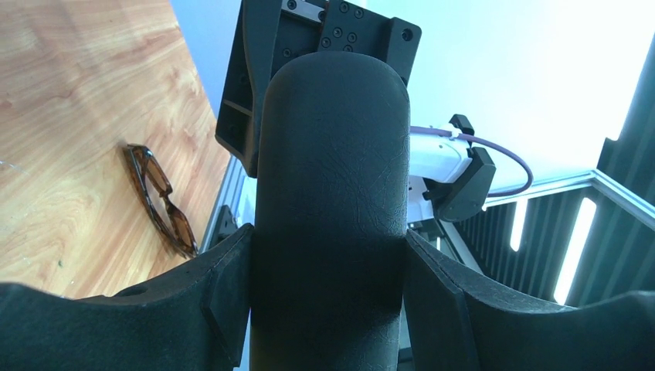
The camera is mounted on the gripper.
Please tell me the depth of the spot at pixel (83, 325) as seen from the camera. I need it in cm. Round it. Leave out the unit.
4

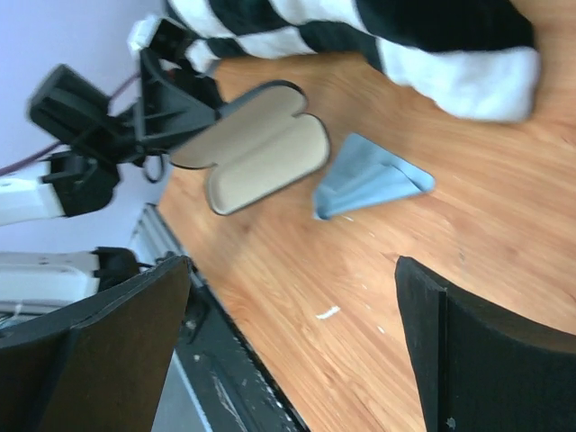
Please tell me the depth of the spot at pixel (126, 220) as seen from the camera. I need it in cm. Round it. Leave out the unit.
91

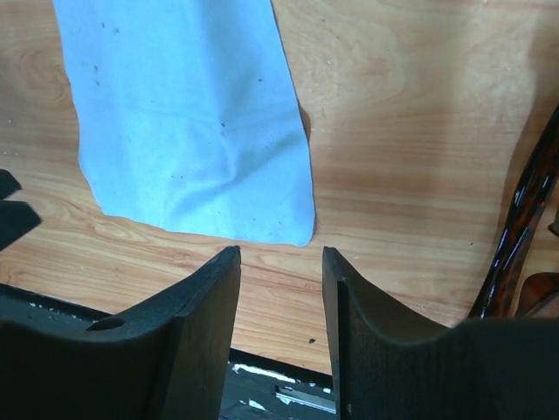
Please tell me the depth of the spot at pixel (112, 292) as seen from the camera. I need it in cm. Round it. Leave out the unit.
27

